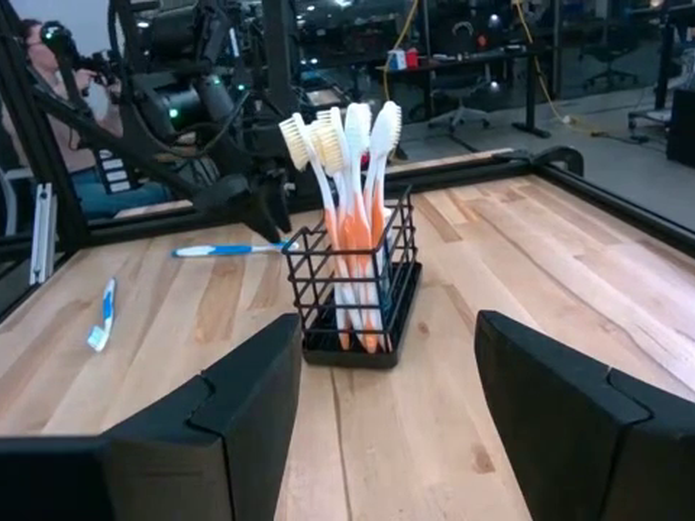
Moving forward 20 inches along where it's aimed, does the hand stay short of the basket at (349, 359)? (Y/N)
N
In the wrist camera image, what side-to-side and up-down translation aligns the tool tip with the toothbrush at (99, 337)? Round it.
left: 10 inches, down: 7 inches
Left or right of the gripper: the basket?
left
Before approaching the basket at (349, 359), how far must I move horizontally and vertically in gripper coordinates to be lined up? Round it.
left: 1 inch, down: 6 inches
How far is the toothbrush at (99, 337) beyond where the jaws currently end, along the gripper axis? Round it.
11 inches
